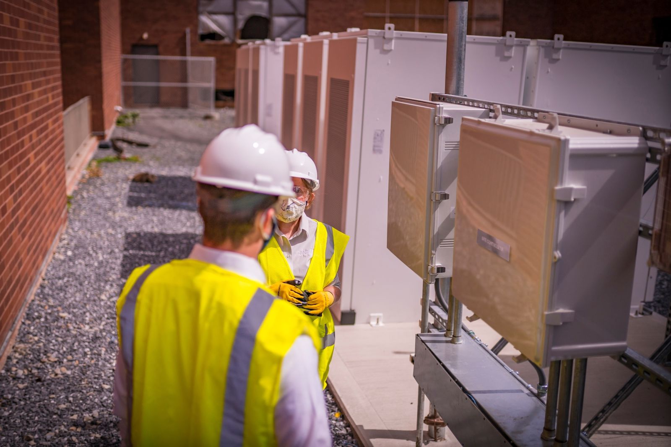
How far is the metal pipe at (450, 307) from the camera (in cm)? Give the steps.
Endpoints: (452, 277), (447, 337)
Physical size: about 30.8 cm
Size in the image = sqrt((452 - 447)^2 + (337 - 277)^2) = 60 px
Focal length: about 670 px
Depth = focal length * physical size / size in the image = 670 * 30.8 / 60 = 343.9 cm
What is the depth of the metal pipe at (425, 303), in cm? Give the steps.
Endpoints: (426, 281), (423, 332)
Physical size: about 28.3 cm
Size in the image = sqrt((426 - 423)^2 + (332 - 281)^2) = 51 px
Depth = focal length * physical size / size in the image = 670 * 28.3 / 51 = 371.8 cm
